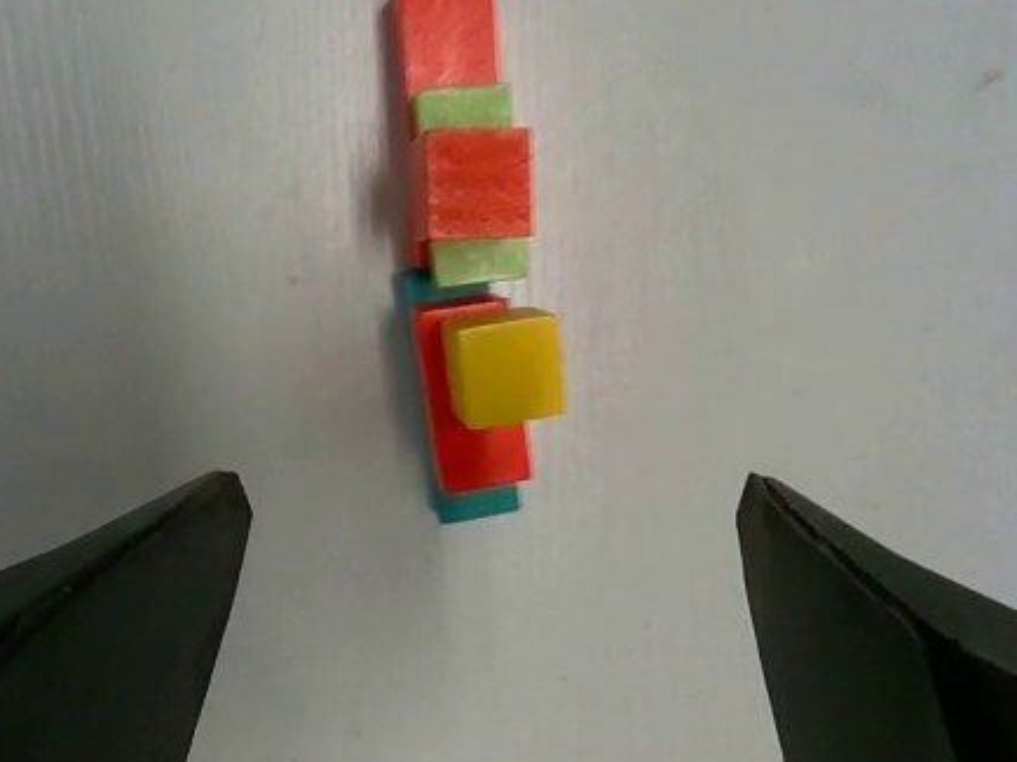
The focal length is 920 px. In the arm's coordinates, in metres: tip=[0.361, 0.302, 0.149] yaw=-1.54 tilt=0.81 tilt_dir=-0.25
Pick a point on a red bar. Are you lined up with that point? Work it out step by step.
Red bar: at (474, 458)
Going straight down, the gripper lands at: (386, 399)
Gap right in the picture ≈ 0.019 m
Gap up in the picture ≈ -0.012 m
Picture right, in the arm's axes = (cos(yaw), sin(yaw)) = (cos(-1.54), sin(-1.54)) = (0.031, -1.000)
Picture up, in the arm's axes = (-sin(yaw), cos(yaw)) = (1.000, 0.031)
Move = gap right · picture right + gap up · picture up = 0.019 · (0.031, -1.000) + (-0.012) · (1.000, 0.031) = (-0.011, -0.019) m
Goal = tip + move = (0.361, 0.302) + (-0.011, -0.019) = (0.350, 0.283) m
Distance to move = √((-0.011)² + (-0.019)²) = 0.022 m
Lined up (within 0.02 m)? 0.022 ≥ 0.02, so no
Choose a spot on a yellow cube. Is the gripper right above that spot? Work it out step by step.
Yellow cube: at (500, 352)
Going straight down, the gripper lands at: (386, 399)
Gap right in the picture ≈ 0.020 m
Gap up in the picture ≈ 0.018 m
Picture right, in the arm's axes = (cos(yaw), sin(yaw)) = (cos(-1.54), sin(-1.54)) = (0.031, -1.000)
Picture up, in the arm's axes = (-sin(yaw), cos(yaw)) = (1.000, 0.031)
Move = gap right · picture right + gap up · picture up = 0.020 · (0.031, -1.000) + 0.018 · (1.000, 0.031) = (0.019, -0.019) m
Goal = tip + move = (0.361, 0.302) + (0.019, -0.019) = (0.380, 0.283) m
Distance to move = √(0.019² + (-0.019)²) = 0.027 m
Lined up (within 0.02 m)? 0.027 ≥ 0.02, so no
